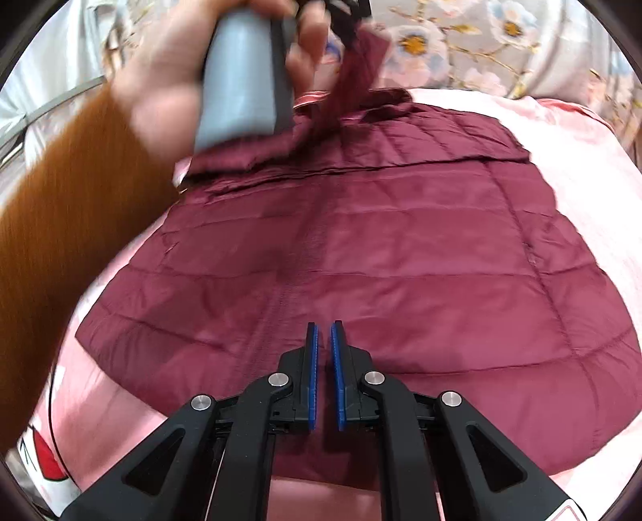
Of point (452, 375) and the jacket @ (381, 248), the lower depth value goes to point (452, 375).
Seen from the camera, point (378, 250) lies further off than point (288, 414) by about 10 cm.
From the viewpoint of this photo, point (234, 455) is 5 cm away.
